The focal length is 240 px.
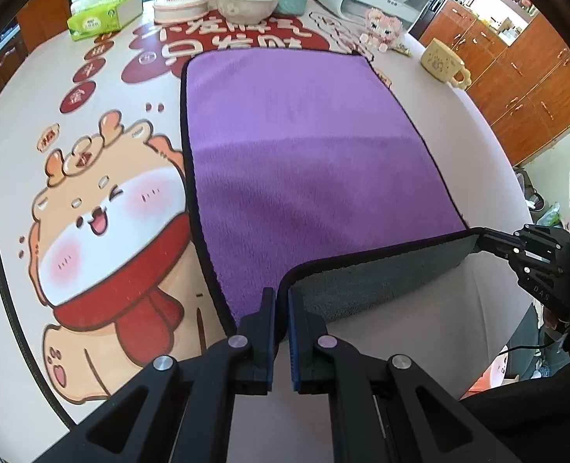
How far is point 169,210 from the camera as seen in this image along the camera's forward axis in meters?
0.168

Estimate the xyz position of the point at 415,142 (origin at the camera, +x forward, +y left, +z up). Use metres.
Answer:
(0.263, -0.170, 0.116)

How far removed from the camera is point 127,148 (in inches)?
6.87

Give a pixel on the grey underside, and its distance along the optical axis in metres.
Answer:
(375, 278), 0.145 metres

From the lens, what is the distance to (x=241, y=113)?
208 millimetres

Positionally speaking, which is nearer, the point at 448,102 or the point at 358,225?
the point at 358,225

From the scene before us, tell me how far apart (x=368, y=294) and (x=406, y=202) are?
0.117m

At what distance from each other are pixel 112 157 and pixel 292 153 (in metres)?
0.167

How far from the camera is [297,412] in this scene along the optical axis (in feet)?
0.466

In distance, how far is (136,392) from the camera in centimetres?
4.6

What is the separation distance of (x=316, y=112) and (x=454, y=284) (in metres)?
0.243

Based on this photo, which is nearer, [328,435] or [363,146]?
[328,435]

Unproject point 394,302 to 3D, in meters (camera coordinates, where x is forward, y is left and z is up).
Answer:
(0.189, -0.096, -0.062)

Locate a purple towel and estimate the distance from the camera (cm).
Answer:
(301, 157), 20.6 cm

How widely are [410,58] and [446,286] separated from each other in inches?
20.64

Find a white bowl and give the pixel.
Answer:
(247, 4)

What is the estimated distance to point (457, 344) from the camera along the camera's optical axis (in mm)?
193

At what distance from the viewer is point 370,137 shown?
240 millimetres

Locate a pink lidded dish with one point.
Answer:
(180,4)

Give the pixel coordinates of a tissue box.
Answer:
(102, 15)

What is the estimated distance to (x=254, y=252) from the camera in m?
0.169

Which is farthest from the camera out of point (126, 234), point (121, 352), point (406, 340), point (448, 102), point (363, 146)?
point (448, 102)
